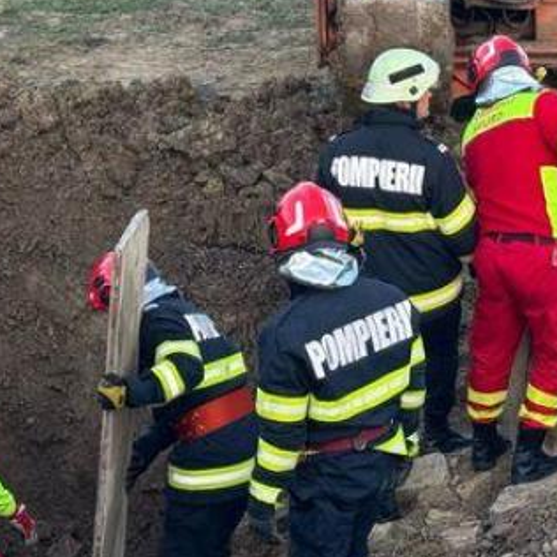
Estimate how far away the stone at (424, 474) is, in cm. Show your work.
Edges: (406, 472), (450, 472)
True span ≈ 18.7 cm
Span in pixels = 450 - 406 = 44 px
Focal length ≈ 1890 px
Distance = focal length * true span / span in pixels = 1890 * 18.7 / 44 = 803.2 cm
